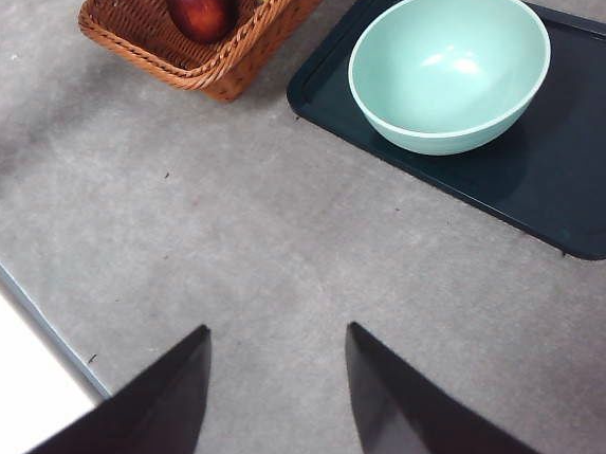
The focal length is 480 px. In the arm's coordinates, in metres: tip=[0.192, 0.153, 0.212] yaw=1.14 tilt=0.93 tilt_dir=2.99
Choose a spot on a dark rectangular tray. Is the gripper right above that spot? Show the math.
Dark rectangular tray: pixel (538, 178)
Where the gripper would land: (385, 427)
Gap right in the picture ≈ 0.113 m
Gap up in the picture ≈ 0.144 m
Picture right, in the arm's axes = (cos(yaw), sin(yaw)) = (cos(1.14), sin(1.14)) = (0.418, 0.909)
Picture up, in the arm's axes = (-sin(yaw), cos(yaw)) = (-0.909, 0.418)
Move = gap right * picture right + gap up * picture up = 0.113 * (0.418, 0.909) + 0.144 * (-0.909, 0.418) = (-0.084, 0.163) m
Target = tip + move = (0.192, 0.153) + (-0.084, 0.163) = (0.108, 0.316) m
Length of the move = sqrt((-0.084)^2 + 0.163^2) = 0.183 m
Lined up (within 0.02 m)? 0.183 >= 0.02, so no
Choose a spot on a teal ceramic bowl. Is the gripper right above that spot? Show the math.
Teal ceramic bowl: pixel (447, 68)
Where the gripper would land: (385, 427)
Gap right in the picture ≈ 0.073 m
Gap up in the picture ≈ 0.245 m
Picture right, in the arm's axes = (cos(yaw), sin(yaw)) = (cos(1.14), sin(1.14)) = (0.418, 0.909)
Picture up, in the arm's axes = (-sin(yaw), cos(yaw)) = (-0.909, 0.418)
Move = gap right * picture right + gap up * picture up = 0.073 * (0.418, 0.909) + 0.245 * (-0.909, 0.418) = (-0.192, 0.169) m
Target = tip + move = (0.192, 0.153) + (-0.192, 0.169) = (0.000, 0.322) m
Length of the move = sqrt((-0.192)^2 + 0.169^2) = 0.256 m
Lined up (within 0.02 m)? 0.256 >= 0.02, so no
